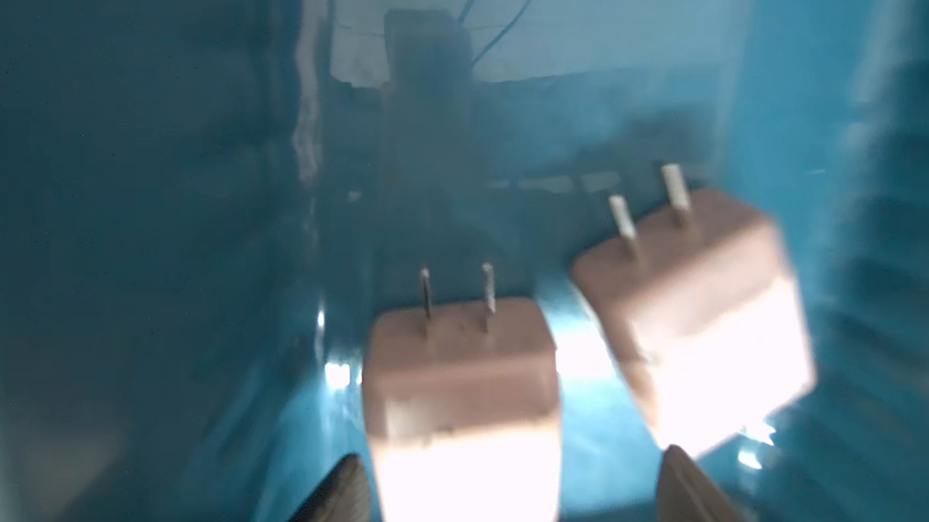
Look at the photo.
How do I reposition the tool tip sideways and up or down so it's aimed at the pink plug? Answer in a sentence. Depth aside, aligning with the pink plug needs a move of 1.0 cm to the left and 1.6 cm up.
